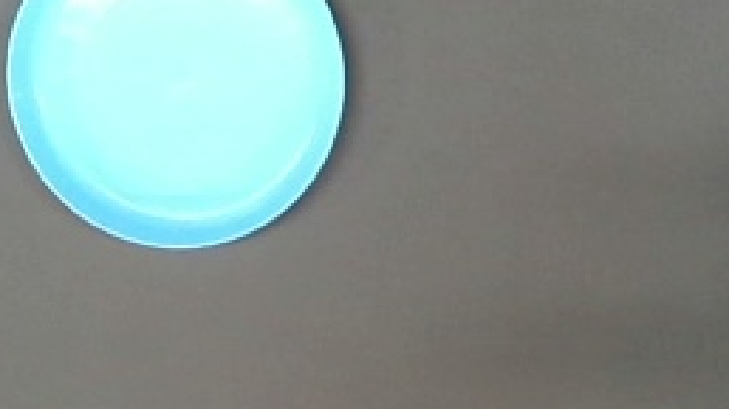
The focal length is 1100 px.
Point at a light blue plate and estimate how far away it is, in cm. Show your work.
Pixel: (173, 46)
Opposite edges: (7, 77), (343, 77)
Apparent size = 343 - 7 = 336 px
Physical size ≈ 18.5 cm
Distance = focal length * physical size / apparent size = 1100 * 18.5 / 336 = 60.6 cm
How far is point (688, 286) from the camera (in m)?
0.618
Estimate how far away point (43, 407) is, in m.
0.651
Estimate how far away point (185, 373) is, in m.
0.642
